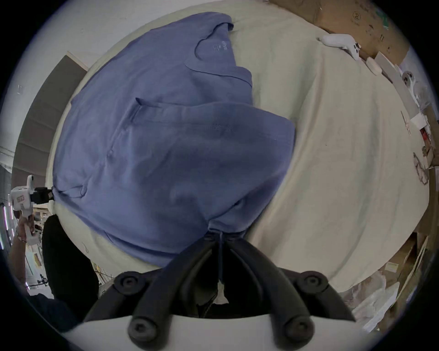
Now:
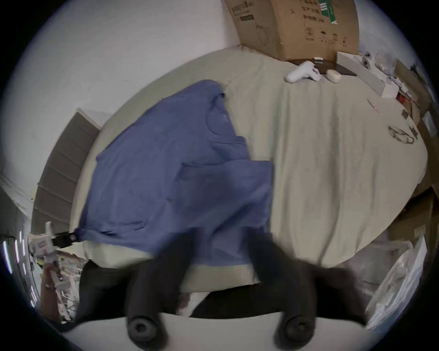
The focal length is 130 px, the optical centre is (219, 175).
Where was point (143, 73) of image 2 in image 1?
[143, 9]
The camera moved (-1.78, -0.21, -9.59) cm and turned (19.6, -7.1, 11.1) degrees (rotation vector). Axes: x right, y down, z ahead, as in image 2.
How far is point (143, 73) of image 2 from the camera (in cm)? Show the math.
Match in image 1: (143, 9)
Lens distortion: too large to triangulate
Estimated depth ≈ 67.6 cm
